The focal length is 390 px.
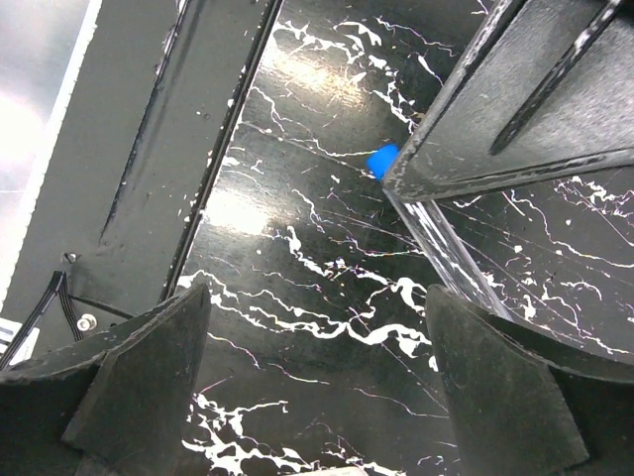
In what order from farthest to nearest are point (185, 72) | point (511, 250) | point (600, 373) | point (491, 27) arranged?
point (511, 250) → point (185, 72) → point (491, 27) → point (600, 373)

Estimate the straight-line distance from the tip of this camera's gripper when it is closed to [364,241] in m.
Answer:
0.18

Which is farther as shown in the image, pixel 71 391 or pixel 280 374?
pixel 280 374

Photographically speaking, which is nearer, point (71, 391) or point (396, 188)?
point (71, 391)

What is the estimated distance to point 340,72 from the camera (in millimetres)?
312

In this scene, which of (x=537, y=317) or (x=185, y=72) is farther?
(x=537, y=317)

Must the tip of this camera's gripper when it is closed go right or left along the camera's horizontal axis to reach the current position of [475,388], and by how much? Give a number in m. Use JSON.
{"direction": "right", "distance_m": 0.042}

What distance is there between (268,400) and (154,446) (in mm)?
247

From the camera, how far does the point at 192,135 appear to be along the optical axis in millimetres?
310

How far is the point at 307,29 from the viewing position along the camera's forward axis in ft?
1.01

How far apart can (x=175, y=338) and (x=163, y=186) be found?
22.8 cm

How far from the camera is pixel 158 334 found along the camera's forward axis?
0.334 feet

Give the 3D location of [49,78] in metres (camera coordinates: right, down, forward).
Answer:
(-0.214, -0.128, 0.301)

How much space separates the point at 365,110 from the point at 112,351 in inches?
10.93

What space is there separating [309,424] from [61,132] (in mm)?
315

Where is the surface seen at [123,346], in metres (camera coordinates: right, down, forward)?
(-0.045, 0.024, 0.087)

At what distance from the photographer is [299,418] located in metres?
0.33

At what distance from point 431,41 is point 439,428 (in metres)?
0.33

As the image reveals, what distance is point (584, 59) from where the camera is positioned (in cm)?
10.3

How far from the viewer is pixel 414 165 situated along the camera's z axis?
131 millimetres

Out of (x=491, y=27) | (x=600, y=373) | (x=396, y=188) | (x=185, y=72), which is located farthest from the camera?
(x=185, y=72)

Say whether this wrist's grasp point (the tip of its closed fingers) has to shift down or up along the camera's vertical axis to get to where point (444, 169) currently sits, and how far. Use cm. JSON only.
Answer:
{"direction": "up", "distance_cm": 4.3}

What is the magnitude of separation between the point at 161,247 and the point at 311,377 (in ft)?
0.54

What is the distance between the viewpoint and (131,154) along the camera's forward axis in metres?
0.31

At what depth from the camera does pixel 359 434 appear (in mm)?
336

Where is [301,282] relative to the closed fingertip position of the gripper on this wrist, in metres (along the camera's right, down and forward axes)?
(-0.014, 0.014, 0.175)

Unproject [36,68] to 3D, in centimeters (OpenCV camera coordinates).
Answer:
(-22.3, -13.5, 30.0)
